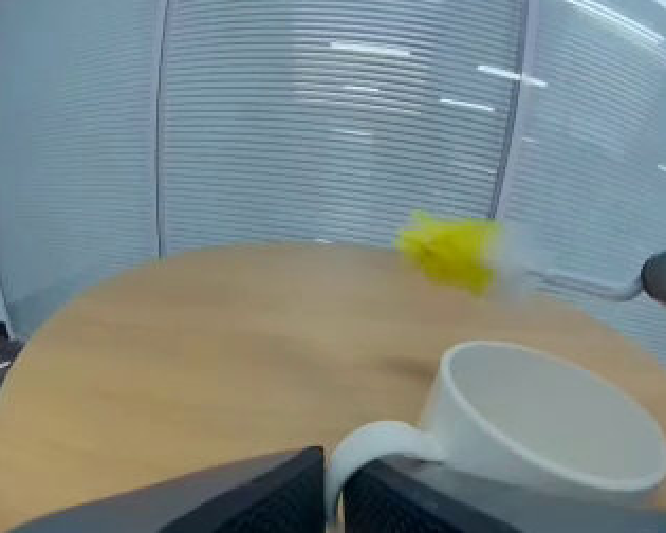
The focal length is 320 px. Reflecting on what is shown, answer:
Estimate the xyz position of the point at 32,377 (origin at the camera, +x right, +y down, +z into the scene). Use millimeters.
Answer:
(-286, 99, 222)

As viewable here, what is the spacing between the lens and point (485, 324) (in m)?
0.473

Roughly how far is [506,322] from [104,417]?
559mm

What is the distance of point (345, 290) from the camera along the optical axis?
0.545m

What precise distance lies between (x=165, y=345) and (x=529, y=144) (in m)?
0.991

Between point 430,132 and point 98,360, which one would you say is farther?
point 430,132

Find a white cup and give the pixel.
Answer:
(550, 421)

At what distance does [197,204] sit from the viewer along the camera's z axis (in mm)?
961

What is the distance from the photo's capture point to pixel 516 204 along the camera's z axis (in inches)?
33.92

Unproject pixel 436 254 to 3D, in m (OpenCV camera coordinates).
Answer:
(0.074, -0.009, 0.223)

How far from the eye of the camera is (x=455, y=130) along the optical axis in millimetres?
838

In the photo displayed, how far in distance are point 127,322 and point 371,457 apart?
371 mm

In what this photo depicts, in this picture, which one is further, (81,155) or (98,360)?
(81,155)

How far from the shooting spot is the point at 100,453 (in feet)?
0.559

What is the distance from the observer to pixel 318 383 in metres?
0.288

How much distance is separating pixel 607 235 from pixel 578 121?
14.40 inches

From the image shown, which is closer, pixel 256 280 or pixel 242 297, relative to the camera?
pixel 242 297

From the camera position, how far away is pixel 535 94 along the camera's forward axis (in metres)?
0.768
